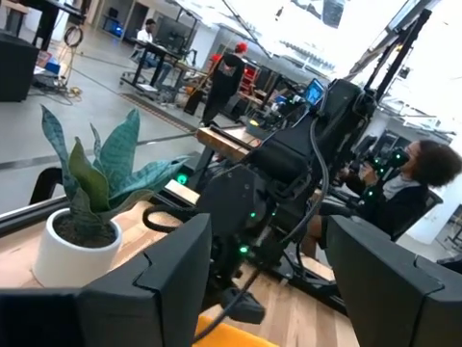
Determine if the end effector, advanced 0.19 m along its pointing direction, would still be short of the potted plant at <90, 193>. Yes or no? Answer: yes
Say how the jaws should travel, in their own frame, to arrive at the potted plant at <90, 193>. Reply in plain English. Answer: The hand-frame displacement from the fingertips to the potted plant at <90, 193> is 0.196 m to the left, 0.089 m down and 0.243 m forward.
